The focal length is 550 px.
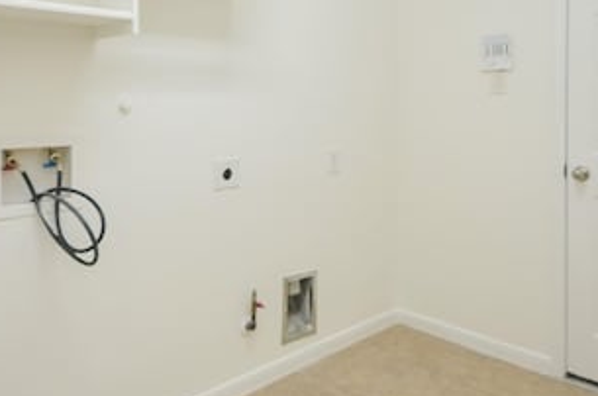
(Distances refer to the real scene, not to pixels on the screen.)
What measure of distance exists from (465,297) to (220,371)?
1.38m

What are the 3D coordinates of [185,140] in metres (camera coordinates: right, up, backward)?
(-0.46, 0.24, -2.20)

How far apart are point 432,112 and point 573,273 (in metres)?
1.06

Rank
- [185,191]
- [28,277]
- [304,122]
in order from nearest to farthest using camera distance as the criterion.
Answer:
[28,277] < [185,191] < [304,122]

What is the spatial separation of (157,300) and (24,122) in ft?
2.83

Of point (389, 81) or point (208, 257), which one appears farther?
point (389, 81)

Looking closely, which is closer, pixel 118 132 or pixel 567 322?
pixel 118 132

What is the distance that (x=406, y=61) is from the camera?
10.2ft

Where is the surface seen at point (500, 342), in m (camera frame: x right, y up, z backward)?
(1.03, -0.71, -2.94)

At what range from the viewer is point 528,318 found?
282cm

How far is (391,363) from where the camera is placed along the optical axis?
9.47 feet

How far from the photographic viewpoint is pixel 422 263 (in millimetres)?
3218

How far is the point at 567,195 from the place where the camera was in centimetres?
260

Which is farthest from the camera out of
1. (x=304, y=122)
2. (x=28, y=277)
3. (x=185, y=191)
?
(x=304, y=122)

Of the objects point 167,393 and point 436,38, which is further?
point 436,38

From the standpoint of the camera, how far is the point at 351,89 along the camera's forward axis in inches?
115

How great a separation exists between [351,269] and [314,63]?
1.14 m

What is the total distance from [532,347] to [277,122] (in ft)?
5.48

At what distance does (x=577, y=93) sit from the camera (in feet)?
8.18

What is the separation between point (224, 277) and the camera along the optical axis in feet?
8.00

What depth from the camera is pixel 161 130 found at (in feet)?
6.95

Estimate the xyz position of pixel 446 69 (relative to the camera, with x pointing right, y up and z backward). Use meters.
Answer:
(0.80, 0.71, -2.94)

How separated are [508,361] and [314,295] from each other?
1029 millimetres
